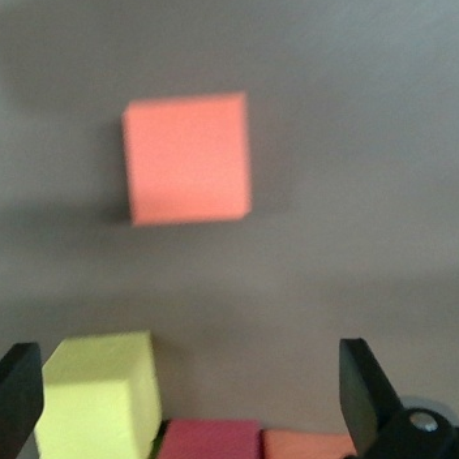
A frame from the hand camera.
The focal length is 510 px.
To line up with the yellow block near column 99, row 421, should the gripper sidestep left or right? left
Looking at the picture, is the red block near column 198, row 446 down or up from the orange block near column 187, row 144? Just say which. down
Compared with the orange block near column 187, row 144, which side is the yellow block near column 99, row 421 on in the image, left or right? left
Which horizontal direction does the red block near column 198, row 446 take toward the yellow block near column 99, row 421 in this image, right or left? left
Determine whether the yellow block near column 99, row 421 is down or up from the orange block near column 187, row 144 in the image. down
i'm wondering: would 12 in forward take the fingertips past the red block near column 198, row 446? yep
